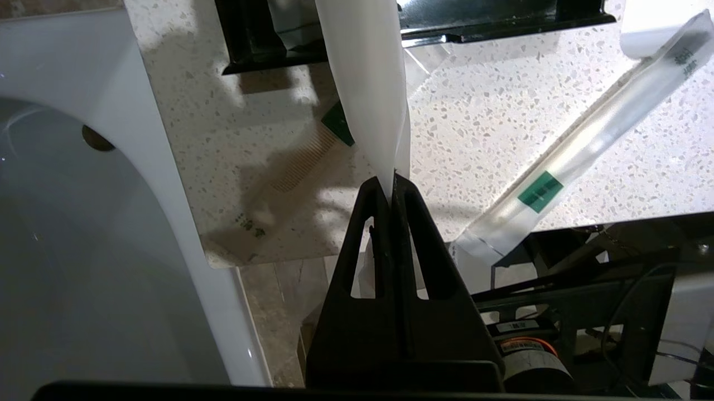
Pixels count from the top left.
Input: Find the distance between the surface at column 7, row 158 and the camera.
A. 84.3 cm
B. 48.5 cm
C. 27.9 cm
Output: A
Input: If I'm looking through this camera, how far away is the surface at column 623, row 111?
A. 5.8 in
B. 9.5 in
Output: B
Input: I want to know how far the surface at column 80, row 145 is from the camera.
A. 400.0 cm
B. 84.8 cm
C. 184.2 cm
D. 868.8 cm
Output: B
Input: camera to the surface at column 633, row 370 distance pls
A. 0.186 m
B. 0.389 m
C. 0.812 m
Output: B
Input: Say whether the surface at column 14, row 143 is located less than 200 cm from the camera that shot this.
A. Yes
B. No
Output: A
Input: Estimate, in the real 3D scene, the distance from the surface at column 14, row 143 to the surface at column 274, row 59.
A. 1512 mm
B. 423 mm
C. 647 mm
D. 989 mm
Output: D
